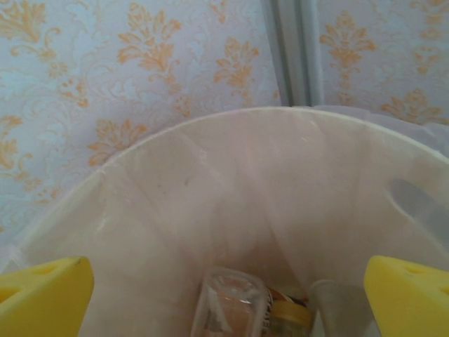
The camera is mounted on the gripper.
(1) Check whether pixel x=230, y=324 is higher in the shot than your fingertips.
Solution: No.
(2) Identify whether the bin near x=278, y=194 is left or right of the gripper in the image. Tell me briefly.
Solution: Right.
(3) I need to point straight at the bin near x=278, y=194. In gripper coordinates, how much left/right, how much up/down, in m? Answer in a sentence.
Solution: It's 0.045 metres right and 0.058 metres down in the gripper's frame.
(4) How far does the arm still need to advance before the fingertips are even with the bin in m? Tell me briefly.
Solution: Around 0.141 metres forward.
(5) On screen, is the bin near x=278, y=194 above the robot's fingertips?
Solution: Yes.
